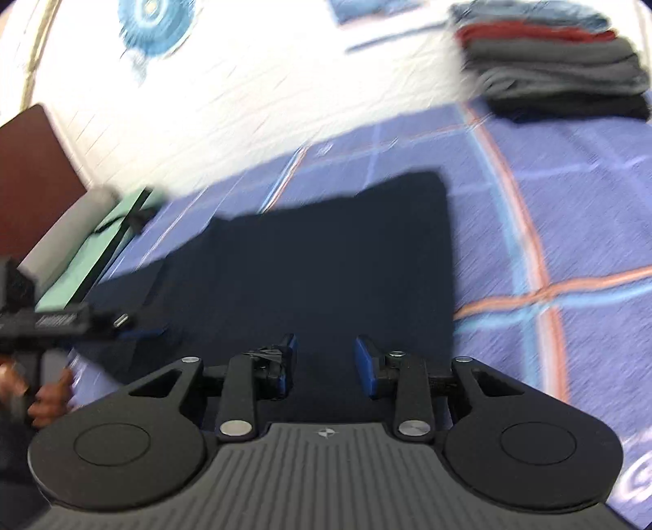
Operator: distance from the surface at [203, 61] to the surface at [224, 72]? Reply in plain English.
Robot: 6.3cm or so.
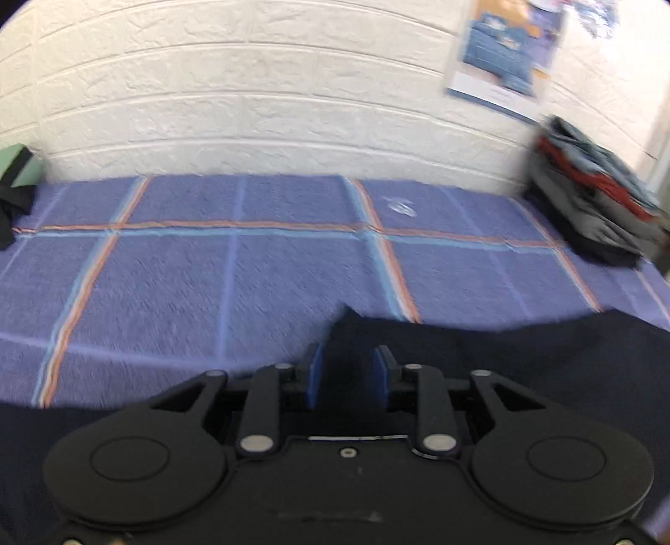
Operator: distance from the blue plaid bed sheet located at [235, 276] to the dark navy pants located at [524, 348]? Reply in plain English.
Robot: 27.3cm or so.
